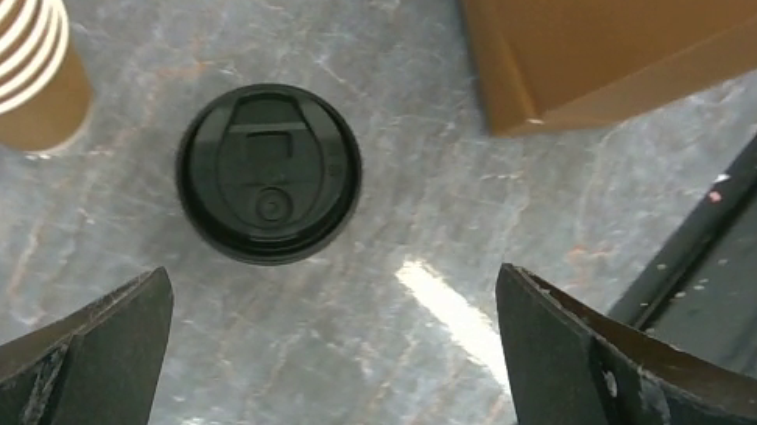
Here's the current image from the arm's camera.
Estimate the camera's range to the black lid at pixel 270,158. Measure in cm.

about 28 cm

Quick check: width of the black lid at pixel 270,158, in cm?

about 9 cm

